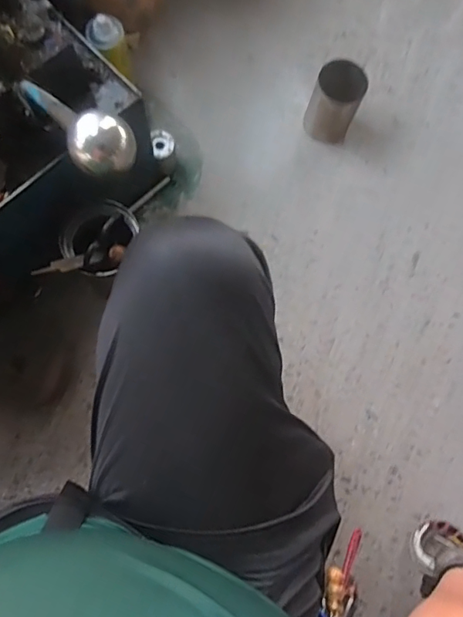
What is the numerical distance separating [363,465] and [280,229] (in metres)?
0.457

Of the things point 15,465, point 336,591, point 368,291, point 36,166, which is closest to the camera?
point 336,591

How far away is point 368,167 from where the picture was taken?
3.115 feet

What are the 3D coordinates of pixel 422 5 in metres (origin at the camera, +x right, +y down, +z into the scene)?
(0.416, -0.660, 1.045)

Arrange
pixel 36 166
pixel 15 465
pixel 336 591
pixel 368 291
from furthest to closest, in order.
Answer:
pixel 368 291 > pixel 15 465 > pixel 36 166 > pixel 336 591

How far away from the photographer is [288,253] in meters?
0.915

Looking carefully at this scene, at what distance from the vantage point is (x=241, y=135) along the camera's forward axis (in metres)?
0.951

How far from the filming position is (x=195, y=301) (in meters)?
0.395

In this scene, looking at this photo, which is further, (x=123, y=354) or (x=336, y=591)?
(x=336, y=591)

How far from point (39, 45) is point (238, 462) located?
536 millimetres

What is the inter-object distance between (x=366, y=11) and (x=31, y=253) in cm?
85.4

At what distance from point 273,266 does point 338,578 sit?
54.9cm

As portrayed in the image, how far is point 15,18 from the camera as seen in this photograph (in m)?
0.570

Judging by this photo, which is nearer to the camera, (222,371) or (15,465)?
(222,371)

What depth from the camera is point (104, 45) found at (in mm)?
804

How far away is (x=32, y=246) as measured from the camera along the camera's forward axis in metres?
0.807

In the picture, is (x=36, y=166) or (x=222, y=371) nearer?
(x=222, y=371)

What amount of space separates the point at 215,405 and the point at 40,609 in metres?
0.180

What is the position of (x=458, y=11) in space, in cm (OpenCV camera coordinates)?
(50.0, -65.3, 105.7)

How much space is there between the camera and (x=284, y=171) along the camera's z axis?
3.137 ft

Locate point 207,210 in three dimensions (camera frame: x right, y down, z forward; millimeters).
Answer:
(-45, -188, 917)

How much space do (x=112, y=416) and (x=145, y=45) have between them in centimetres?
82.7

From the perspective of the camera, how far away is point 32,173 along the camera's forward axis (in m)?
0.635
